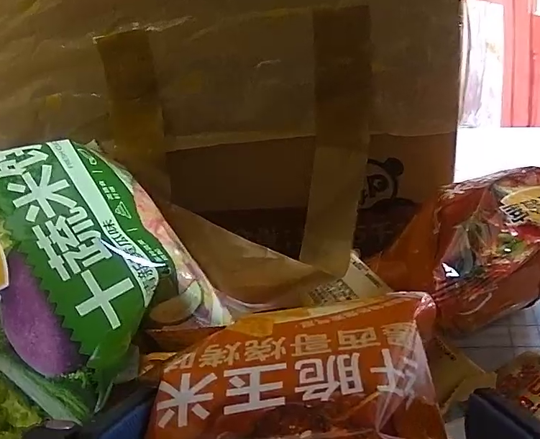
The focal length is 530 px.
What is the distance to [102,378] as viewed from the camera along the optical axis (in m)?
0.16

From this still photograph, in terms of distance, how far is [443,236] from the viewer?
235 mm

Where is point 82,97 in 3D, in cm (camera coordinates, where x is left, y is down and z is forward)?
(10.6, -6.9, 28.6)

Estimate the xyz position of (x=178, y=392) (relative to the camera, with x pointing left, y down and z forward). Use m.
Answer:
(0.023, 0.042, 0.126)

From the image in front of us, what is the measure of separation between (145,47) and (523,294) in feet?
0.72

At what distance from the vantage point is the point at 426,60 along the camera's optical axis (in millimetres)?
261

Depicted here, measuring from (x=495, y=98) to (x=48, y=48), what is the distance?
2.021 feet

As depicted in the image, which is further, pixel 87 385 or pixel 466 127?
pixel 466 127

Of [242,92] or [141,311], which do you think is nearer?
[141,311]

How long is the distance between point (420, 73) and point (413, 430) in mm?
200

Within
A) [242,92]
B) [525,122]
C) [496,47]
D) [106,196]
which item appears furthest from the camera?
[525,122]

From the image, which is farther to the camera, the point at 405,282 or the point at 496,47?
the point at 496,47

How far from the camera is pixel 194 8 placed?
0.836 feet

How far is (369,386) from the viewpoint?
120 mm

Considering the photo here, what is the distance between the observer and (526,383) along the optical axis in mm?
216

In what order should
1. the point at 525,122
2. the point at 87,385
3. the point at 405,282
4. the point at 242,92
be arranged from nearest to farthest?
the point at 87,385 → the point at 405,282 → the point at 242,92 → the point at 525,122

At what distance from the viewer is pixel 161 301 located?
0.18m

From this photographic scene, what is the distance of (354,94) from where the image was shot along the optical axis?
0.27 meters

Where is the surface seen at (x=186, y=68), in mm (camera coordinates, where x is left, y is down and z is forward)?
(44, -79, 272)

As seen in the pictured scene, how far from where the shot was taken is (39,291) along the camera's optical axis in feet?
0.51

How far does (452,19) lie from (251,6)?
10.1 centimetres

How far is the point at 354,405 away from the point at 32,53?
0.852ft

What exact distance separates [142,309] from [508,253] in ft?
0.49
